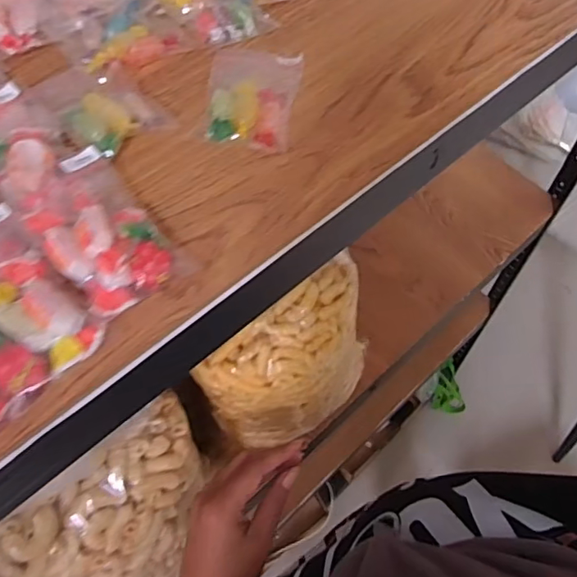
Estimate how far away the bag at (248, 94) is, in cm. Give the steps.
Edge pixels: (254, 50), (254, 148)
True span ≈ 6.0 cm
Span in pixels = 148 - 50 = 98 px
Focal length ≈ 530 px
Depth = focal length × true span / span in pixels = 530 × 6.0 / 98 = 32.4 cm
